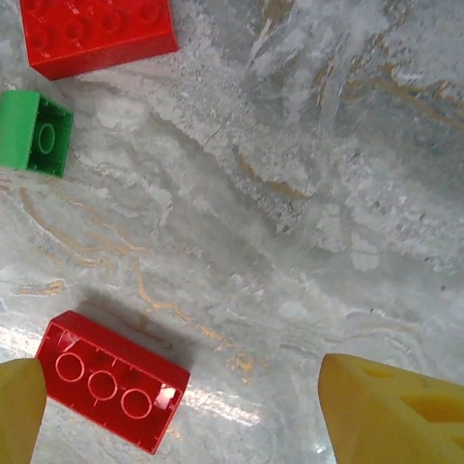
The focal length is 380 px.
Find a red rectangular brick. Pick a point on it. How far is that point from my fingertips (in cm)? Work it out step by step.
Where the fingertips would meet: at (182, 375), depth ≈ 9.3 cm
Red rectangular brick: at (114, 380), depth ≈ 15.7 cm
Ahead = object depth - fingertip depth = 15.7 - 9.3 = 6.4 cm
Right of the fingertips ≈ -2.8 cm
Down from the fingertips ≈ 2.6 cm
Distance = sqrt(ahead^2 + right^2 + down^2) = sqrt(6.4^2 + (-2.8)^2 + 2.6^2) = 7.5 cm
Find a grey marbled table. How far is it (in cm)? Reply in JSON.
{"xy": [303, 193], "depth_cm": 16.4}
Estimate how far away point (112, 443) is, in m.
0.182
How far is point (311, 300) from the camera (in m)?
0.164
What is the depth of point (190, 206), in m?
0.172
